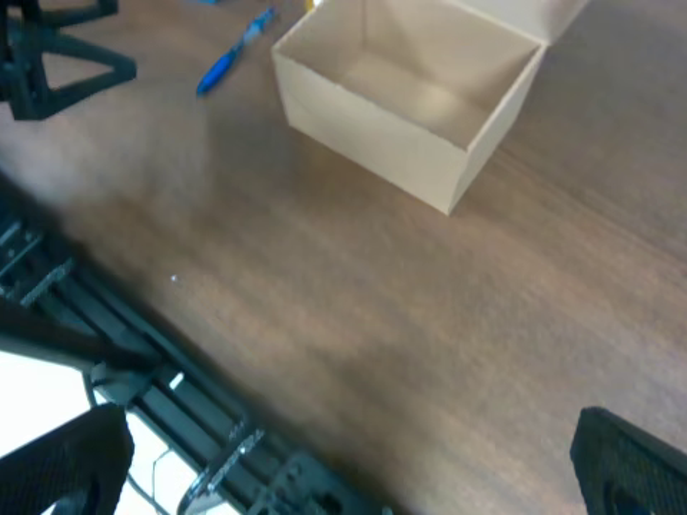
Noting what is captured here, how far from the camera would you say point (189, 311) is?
1.381 feet

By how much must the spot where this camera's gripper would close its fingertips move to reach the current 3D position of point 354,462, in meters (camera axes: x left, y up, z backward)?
(-0.007, -0.128, -0.271)

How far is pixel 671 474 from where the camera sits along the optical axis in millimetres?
66

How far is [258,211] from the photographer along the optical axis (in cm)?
45.5

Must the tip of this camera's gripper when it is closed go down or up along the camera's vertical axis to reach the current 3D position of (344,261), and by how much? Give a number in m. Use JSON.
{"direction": "up", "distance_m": 0.031}

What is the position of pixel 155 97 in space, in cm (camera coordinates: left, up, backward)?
(20.8, 17.7, -51.5)

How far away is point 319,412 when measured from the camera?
382mm

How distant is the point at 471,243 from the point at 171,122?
34.0 cm

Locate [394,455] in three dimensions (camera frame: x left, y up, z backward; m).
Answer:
(-0.040, -0.157, -0.366)

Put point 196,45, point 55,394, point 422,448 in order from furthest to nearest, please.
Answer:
point 196,45, point 55,394, point 422,448

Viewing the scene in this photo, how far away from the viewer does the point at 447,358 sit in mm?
392

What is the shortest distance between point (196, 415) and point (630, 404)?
0.349 meters

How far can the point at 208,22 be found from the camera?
55.3 centimetres

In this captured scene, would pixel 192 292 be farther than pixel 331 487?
Yes

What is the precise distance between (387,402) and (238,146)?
0.966ft

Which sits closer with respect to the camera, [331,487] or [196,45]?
[331,487]

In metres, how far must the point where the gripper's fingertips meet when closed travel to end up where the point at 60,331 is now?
0.267

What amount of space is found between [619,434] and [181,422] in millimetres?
351

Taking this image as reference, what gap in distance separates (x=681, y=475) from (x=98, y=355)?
1.131ft

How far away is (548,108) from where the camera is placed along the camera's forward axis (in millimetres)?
480

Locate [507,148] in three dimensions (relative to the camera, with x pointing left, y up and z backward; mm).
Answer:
(-166, 111, -465)

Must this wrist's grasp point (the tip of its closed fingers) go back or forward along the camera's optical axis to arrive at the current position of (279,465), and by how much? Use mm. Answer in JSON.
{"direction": "forward", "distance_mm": 257}

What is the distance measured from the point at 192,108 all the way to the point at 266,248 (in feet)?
0.629

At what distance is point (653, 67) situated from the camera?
49.3 centimetres

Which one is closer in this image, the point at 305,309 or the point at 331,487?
the point at 331,487

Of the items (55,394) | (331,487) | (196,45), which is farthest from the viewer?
(196,45)

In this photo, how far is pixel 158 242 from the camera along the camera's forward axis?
44.9 centimetres
